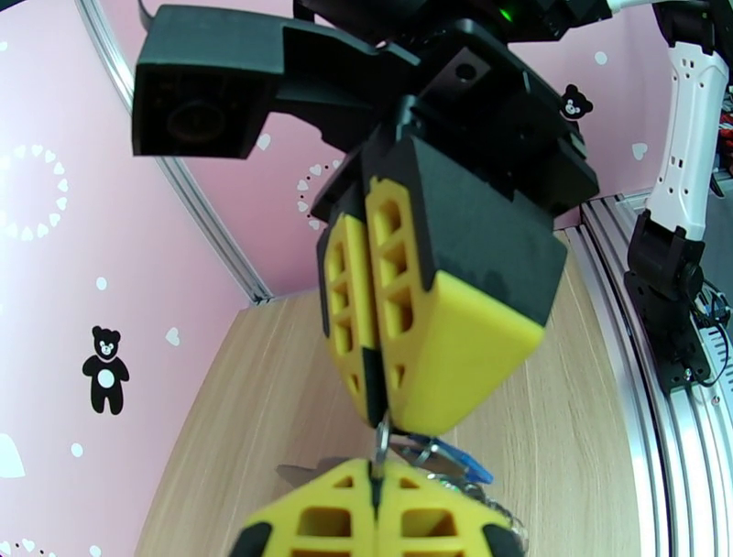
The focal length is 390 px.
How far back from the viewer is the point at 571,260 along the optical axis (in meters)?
0.530

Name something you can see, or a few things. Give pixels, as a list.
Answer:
- blue key (458, 460)

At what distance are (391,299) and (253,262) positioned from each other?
826 millimetres

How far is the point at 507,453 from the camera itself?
0.357m

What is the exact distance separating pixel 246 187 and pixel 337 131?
0.670m

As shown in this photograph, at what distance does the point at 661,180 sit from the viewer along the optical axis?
29.0 centimetres

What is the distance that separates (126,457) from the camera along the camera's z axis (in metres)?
0.486

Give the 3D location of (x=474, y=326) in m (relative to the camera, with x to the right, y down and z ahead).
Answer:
(0.021, 0.009, 0.082)

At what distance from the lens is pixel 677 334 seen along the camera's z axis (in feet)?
1.119

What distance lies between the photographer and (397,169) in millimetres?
96

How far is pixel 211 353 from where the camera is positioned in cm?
74.1

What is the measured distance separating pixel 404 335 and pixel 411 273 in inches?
0.57

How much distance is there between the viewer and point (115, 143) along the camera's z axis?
1.954 feet

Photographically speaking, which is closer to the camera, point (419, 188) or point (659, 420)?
point (419, 188)

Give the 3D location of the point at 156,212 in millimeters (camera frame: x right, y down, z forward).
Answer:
(-454, -153, 681)

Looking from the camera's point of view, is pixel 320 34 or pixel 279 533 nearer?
pixel 279 533

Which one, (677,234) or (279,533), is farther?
(677,234)
